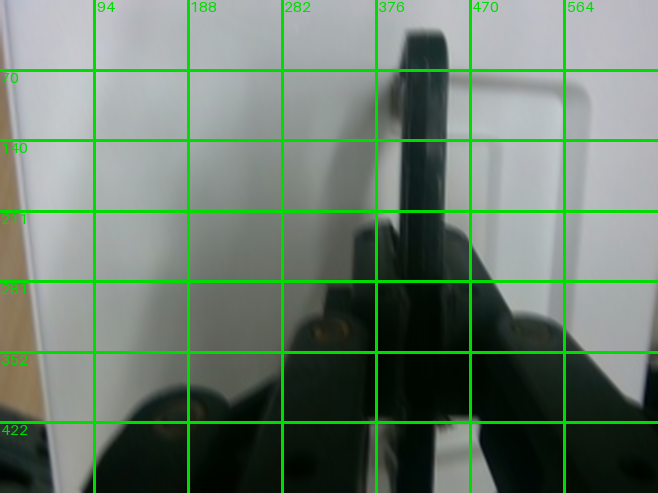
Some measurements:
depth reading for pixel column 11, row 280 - 16.9 in
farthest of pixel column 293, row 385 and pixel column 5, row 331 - pixel column 5, row 331
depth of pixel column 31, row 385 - 17.1 in
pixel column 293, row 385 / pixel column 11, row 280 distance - 18.3 in
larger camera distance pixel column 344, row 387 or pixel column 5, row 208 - pixel column 5, row 208
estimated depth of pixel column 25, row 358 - 17.0 in
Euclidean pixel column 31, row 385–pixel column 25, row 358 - 1.0 in
